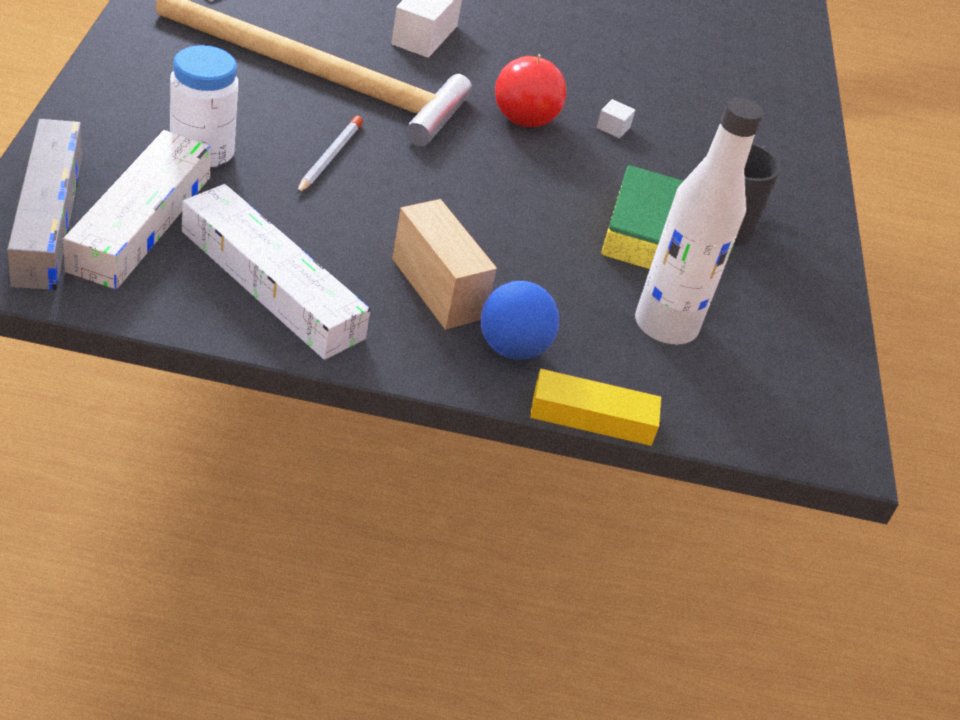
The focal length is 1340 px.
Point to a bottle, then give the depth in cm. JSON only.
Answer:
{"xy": [700, 232], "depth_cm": 111.2}

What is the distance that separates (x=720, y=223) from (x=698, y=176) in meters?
0.04

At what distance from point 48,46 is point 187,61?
140.4cm

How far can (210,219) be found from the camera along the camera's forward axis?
1154 mm

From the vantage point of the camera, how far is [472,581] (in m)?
1.75

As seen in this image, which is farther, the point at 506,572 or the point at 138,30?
the point at 506,572

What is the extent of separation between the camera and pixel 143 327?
109.7cm

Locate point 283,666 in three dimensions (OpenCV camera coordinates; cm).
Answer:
(-23.7, 36.9, 161.0)

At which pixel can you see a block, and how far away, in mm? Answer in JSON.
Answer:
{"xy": [615, 118], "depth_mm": 1413}

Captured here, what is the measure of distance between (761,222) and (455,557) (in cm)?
66.1

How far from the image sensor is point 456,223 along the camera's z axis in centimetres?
117.3

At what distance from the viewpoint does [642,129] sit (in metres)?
1.45

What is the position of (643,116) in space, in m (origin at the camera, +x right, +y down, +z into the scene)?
(0.179, -0.267, 1.465)

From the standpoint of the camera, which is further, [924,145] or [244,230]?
[924,145]

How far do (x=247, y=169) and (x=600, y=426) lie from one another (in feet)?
1.43

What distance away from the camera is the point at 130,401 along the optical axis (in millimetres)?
1874

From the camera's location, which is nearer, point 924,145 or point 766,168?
point 766,168

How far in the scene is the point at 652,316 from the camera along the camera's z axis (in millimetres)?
1187

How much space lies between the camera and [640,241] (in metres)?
1.25
